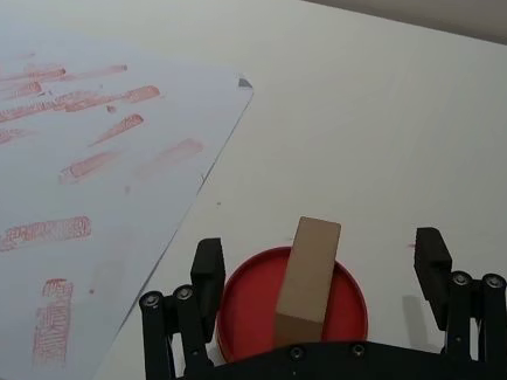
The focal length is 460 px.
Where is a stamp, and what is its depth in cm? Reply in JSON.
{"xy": [308, 280], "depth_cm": 18.4}
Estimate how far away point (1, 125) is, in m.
0.28
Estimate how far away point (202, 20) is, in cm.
37.3
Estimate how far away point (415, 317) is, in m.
0.23
